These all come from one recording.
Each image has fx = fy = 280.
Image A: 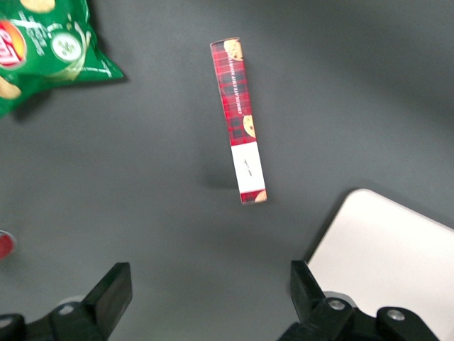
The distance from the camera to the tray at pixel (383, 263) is 53.5 centimetres.
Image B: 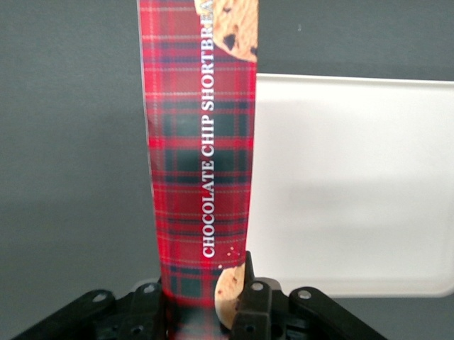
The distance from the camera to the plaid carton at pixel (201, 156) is 10.0 centimetres.
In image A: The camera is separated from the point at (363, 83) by 44.8 centimetres.
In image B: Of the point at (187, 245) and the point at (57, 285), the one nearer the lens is the point at (187, 245).
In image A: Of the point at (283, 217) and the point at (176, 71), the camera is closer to the point at (176, 71).
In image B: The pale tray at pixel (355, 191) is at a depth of 33.8 centimetres.
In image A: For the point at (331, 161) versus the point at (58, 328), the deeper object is the point at (331, 161).
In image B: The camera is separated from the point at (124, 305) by 11.4 centimetres.
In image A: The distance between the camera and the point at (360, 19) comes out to 42.7 centimetres.
